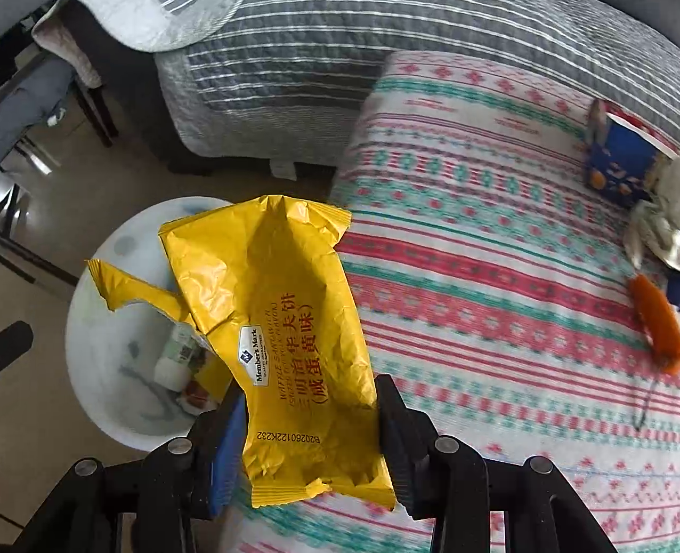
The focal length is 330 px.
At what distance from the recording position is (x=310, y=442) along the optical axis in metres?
0.11

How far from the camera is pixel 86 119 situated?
101.4 cm

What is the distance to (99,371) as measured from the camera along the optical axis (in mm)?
203

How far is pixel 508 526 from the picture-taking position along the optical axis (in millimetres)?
56

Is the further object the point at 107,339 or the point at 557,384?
the point at 107,339

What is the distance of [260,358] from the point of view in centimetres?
11.4

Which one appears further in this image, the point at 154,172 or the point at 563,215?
the point at 154,172

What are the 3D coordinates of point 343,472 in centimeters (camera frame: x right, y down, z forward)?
(0.2, 6.7, 9.9)

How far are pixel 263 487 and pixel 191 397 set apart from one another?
0.23 metres

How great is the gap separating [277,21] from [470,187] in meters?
0.30

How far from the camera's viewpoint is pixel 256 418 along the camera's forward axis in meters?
0.11

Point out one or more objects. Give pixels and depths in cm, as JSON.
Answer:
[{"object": "white bin", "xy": [98, 357], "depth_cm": 21.1}, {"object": "yellow wrapper", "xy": [277, 330], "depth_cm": 11.1}, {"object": "table", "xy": [523, 246], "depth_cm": 17.0}]

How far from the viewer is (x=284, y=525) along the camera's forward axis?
12.1 centimetres

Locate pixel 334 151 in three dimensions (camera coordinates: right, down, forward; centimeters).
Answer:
(-0.5, -18.1, 45.4)

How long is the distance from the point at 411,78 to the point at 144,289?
256 millimetres

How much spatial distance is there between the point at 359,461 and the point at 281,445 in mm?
30

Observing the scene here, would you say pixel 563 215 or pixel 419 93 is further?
pixel 419 93

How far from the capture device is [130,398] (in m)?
0.22
